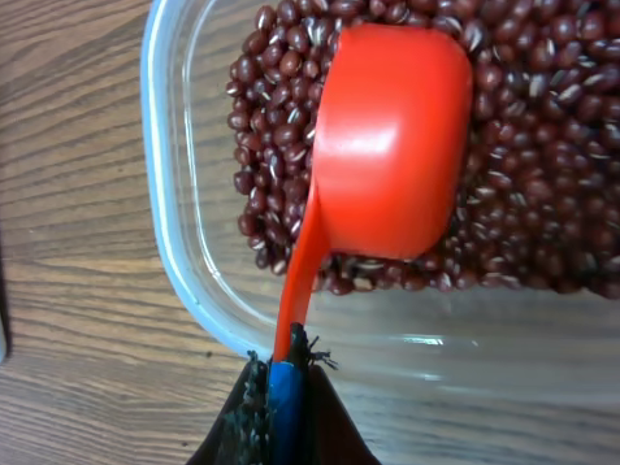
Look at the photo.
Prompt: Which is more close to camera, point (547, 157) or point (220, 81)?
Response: Point (547, 157).

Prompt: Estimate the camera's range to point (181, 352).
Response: 204 millimeters.

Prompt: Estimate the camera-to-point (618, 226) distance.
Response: 107 millimeters.

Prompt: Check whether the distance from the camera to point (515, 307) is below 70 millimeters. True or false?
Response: False.

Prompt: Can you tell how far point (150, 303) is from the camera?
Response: 209 millimeters.

